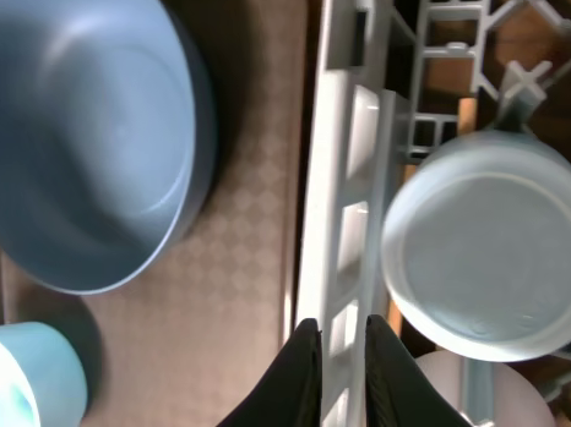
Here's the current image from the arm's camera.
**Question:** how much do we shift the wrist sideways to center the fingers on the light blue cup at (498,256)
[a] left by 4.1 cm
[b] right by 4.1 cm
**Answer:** [b] right by 4.1 cm

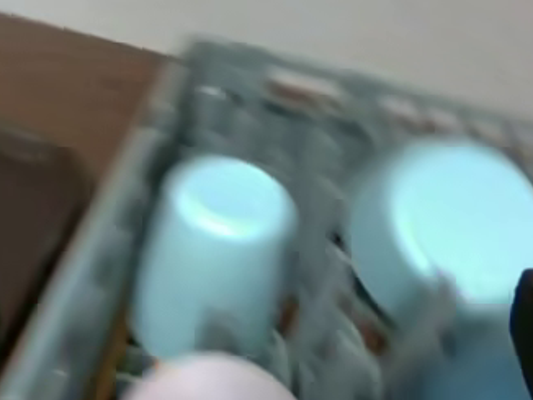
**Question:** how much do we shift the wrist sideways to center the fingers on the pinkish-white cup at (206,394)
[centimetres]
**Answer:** Left by 1.0 cm

